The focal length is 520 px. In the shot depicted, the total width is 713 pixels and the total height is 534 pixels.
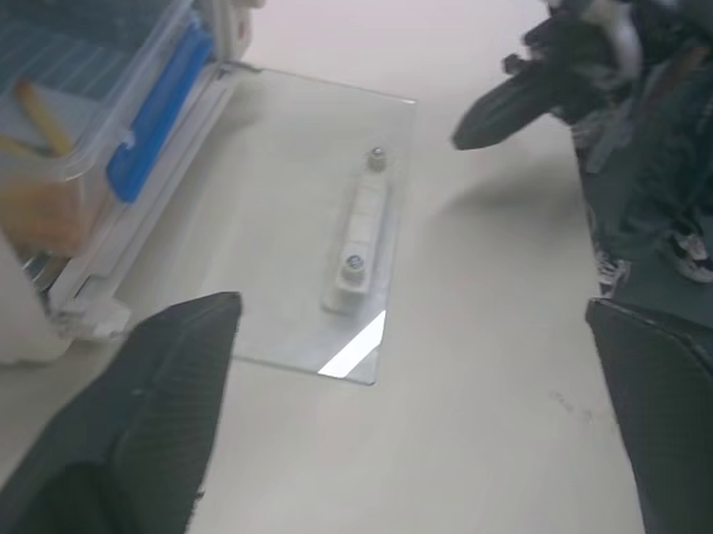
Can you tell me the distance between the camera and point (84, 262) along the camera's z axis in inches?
9.42

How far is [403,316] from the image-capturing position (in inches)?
11.13

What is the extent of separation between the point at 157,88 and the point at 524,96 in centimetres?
21.0

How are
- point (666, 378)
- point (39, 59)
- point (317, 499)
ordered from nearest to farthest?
point (666, 378) < point (317, 499) < point (39, 59)

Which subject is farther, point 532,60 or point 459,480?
point 532,60

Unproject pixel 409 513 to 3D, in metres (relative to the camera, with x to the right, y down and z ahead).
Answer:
(0.023, 0.106, 0.217)

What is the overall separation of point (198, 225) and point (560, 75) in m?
0.23

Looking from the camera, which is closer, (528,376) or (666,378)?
(666,378)

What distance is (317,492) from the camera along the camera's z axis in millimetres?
221

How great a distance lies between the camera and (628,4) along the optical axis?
0.883 feet

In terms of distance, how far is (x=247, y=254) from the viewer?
30.4 cm

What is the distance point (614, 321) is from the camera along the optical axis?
0.09 metres

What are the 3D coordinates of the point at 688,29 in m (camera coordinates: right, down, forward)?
(0.180, -0.130, 0.272)

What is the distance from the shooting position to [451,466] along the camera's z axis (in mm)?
231

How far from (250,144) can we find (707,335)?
1.095 feet

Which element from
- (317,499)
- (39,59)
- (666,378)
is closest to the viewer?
(666,378)

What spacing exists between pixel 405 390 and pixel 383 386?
1.1 centimetres

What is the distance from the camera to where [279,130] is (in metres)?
0.38

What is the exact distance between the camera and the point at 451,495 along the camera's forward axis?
22.2 cm

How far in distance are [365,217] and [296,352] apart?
0.10 metres

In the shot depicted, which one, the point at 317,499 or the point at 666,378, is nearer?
the point at 666,378

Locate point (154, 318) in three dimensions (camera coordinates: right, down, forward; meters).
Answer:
(-0.032, 0.008, 0.082)

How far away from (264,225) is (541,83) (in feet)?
0.62
